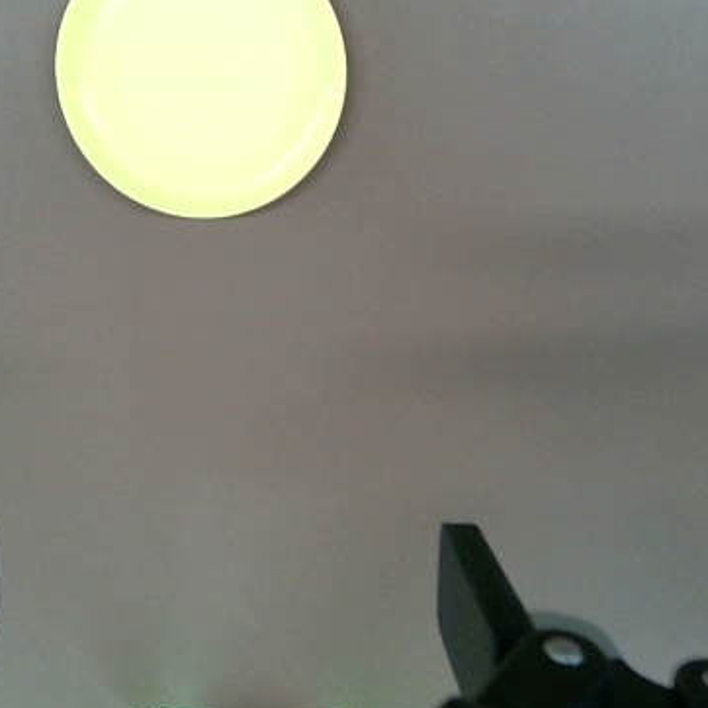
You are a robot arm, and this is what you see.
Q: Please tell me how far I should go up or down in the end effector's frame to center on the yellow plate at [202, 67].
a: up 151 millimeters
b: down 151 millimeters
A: a
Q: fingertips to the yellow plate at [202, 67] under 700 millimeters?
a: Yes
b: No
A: a
